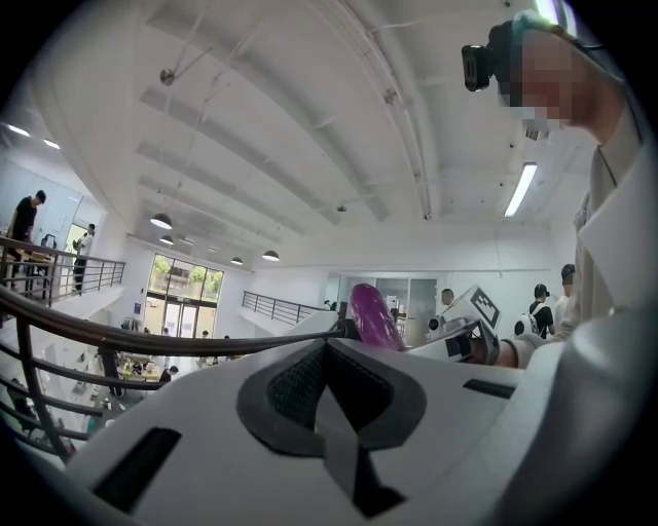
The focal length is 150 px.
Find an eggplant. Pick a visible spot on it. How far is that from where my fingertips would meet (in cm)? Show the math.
Where the fingertips would meet: pixel (337, 331), depth ≈ 11.0 cm
Eggplant: pixel (373, 317), depth ≈ 17.5 cm
Forward = object depth − fingertip depth = 17.5 − 11.0 = 6.5 cm
Right of the fingertips ≈ 4.9 cm
Down from the fingertips ≈ 1.6 cm
Total distance = √(forward² + right² + down²) = √(6.5² + 4.9² + 1.6²) = 8.3 cm
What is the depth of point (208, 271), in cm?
647.2
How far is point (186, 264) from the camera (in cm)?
579.0
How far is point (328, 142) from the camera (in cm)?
217.2
